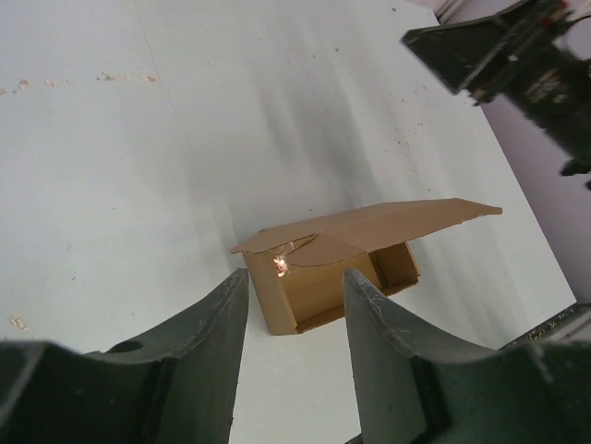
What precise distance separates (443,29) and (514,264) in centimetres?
45.1

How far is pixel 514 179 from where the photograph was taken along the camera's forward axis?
2.365ft

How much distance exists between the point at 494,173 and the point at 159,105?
0.609 meters

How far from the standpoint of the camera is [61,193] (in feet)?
1.039

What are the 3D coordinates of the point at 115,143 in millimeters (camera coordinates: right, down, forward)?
(-182, -81, 356)

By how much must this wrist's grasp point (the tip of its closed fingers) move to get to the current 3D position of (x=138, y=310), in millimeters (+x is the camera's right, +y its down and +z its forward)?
(-138, 57, 164)

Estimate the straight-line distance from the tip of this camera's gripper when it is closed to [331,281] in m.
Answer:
0.279

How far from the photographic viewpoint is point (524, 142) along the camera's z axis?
29.40 inches

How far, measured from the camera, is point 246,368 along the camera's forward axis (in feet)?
1.117

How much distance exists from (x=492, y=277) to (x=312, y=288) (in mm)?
338

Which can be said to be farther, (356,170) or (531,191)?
(531,191)

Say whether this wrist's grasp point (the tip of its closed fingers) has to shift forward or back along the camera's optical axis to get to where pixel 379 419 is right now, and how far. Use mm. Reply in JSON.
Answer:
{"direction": "back", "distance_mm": 63}

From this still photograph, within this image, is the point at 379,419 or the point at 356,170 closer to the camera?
the point at 379,419

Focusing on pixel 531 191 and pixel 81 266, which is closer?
pixel 81 266

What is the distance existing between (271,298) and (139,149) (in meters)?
0.201

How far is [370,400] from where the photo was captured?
0.096 m

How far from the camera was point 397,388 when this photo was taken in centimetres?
7.0

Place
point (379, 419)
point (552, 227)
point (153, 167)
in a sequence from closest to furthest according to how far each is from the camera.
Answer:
1. point (379, 419)
2. point (153, 167)
3. point (552, 227)

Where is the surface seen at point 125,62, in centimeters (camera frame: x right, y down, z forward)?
(-19.1, -17.9, 39.4)

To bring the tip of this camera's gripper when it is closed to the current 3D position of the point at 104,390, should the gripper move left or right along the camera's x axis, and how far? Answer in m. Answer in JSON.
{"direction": "left", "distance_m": 0.023}

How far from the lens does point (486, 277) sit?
1.849ft

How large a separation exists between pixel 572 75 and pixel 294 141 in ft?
0.959

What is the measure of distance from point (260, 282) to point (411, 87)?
49.4 cm

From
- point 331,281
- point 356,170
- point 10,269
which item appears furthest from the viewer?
point 356,170

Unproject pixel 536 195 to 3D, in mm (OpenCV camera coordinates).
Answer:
(497, -61, 744)

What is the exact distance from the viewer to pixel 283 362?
1.181ft

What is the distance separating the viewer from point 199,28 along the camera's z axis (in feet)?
1.521
